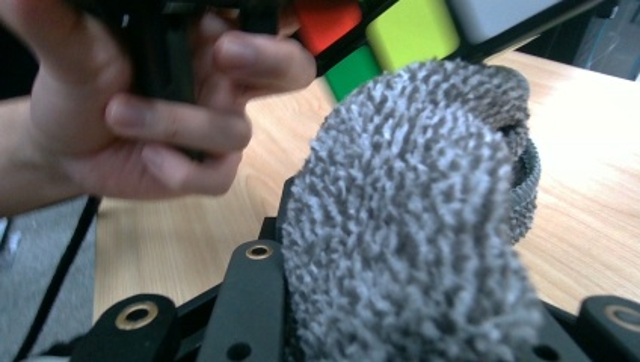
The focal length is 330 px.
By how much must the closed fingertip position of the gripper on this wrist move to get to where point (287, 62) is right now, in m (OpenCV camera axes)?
(-0.022, -0.057, 0.028)

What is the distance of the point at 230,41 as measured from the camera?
0.131 metres

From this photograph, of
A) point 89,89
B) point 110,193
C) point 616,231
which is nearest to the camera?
point 89,89

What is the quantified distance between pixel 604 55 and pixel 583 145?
163.6 cm

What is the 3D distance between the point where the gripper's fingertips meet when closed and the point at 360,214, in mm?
49

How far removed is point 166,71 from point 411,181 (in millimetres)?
122

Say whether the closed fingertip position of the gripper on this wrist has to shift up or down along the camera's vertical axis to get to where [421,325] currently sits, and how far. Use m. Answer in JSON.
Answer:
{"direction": "down", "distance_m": 0.018}

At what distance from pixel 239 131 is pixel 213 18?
0.050m

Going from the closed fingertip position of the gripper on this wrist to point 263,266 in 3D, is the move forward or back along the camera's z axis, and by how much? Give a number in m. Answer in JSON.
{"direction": "back", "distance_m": 0.031}

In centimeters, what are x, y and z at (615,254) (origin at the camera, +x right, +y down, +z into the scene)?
(18.6, 4.6, 20.5)

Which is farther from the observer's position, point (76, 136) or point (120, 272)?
point (120, 272)

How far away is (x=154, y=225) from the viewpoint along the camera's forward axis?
255mm

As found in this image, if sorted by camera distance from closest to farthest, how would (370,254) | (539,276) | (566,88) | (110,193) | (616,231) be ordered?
(370,254) → (110,193) → (539,276) → (616,231) → (566,88)

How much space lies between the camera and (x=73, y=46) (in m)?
0.115

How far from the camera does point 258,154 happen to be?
32.6 centimetres

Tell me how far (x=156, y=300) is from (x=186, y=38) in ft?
0.362

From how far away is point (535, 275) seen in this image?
0.197m

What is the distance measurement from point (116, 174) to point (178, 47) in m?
0.073

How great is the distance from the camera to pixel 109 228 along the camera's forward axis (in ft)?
0.836

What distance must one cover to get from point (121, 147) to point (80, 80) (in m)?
0.038

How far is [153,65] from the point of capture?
0.135m

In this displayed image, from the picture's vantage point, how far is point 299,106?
1.338 ft

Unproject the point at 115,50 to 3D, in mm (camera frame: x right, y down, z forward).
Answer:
(-80, -51, 128)

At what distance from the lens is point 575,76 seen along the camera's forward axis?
1.387ft

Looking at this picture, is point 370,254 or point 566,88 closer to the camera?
point 370,254

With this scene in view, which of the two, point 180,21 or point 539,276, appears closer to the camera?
point 180,21

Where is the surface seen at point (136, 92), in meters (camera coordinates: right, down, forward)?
(-0.080, -0.039, 0.143)
